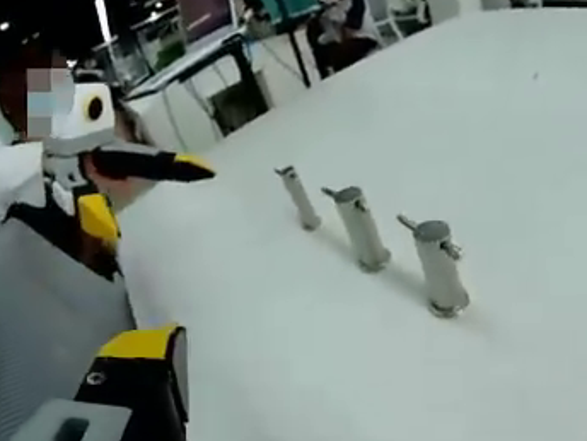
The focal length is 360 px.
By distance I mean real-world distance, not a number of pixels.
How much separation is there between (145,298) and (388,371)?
0.275m

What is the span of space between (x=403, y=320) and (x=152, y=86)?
687mm

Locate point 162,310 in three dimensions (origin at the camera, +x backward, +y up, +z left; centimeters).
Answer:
(-33.8, -9.0, 13.3)

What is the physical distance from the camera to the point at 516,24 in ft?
2.156

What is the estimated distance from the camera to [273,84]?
2.222m

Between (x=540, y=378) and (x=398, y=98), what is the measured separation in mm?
475

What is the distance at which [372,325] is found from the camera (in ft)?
0.748

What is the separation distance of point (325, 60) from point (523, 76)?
2144mm

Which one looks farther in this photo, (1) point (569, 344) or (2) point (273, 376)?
(2) point (273, 376)

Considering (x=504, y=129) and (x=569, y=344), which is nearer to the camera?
(x=569, y=344)

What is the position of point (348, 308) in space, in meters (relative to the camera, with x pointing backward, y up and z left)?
(-0.249, -0.063, -0.037)

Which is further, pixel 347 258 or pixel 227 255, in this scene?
pixel 227 255

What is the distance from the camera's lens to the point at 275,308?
0.280m

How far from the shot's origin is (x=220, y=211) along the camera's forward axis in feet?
1.491

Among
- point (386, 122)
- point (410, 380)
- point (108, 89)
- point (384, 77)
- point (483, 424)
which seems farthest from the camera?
point (384, 77)

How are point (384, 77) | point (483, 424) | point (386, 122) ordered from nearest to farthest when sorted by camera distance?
point (483, 424), point (386, 122), point (384, 77)

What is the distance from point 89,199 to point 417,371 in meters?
0.253

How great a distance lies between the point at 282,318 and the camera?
0.877 ft

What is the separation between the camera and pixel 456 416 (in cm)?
15.5

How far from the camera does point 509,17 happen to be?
28.83 inches

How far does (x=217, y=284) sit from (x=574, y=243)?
0.986 ft

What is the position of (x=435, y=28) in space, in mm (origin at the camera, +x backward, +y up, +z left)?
(-878, 556, -395)

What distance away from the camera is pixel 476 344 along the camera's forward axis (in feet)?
0.594
